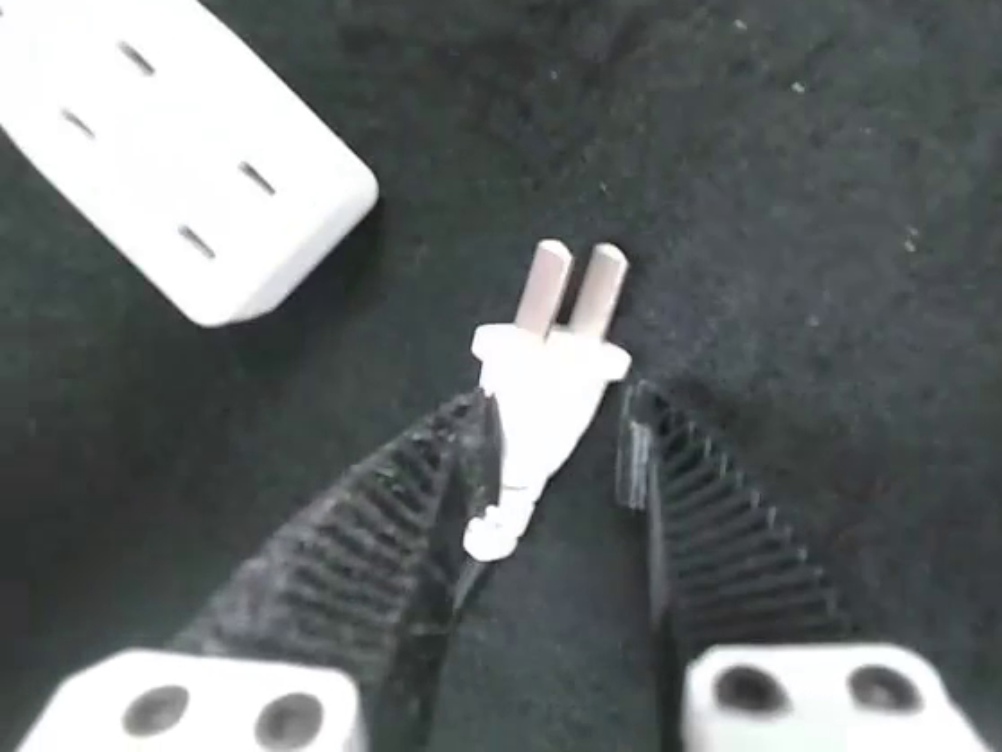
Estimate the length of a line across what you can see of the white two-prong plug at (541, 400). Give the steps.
Physical size ≈ 2.0 cm
Opposite edges: (482, 362), (586, 429)
Apparent size = sqrt((586 - 482)^2 + (429 - 362)^2) = 124 px
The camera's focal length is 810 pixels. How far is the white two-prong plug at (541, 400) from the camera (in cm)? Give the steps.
Depth = focal length * physical size / apparent size = 810 * 2.0 / 124 = 13.1 cm
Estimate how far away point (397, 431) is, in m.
0.134
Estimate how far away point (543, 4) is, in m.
0.121
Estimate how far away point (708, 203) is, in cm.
12.6
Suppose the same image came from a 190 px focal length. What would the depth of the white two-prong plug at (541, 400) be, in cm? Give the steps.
Depth = focal length * physical size / apparent size = 190 * 2.0 / 124 = 3.1 cm
